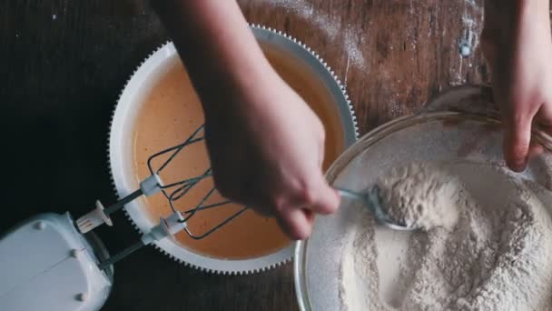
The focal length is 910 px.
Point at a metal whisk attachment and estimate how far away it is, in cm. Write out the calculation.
Location: (172, 197)
Edge pixels: (81, 232), (211, 175)
Size in the image = √((211 - 81)² + (232 - 175)²) = 142 px
Real size ≈ 13.9 cm
Distance = focal length · real size / size in the image = 910 · 13.9 / 142 = 89.1 cm
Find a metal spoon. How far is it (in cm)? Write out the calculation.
Location: (375, 207)
Edge pixels: (335, 187), (411, 230)
Size in the image = √((411 - 335)² + (230 - 187)²) = 87 px
Real size ≈ 7.6 cm
Distance = focal length · real size / size in the image = 910 · 7.6 / 87 = 79.5 cm
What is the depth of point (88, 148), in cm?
91.5
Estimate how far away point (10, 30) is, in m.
0.921
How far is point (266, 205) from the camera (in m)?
0.676
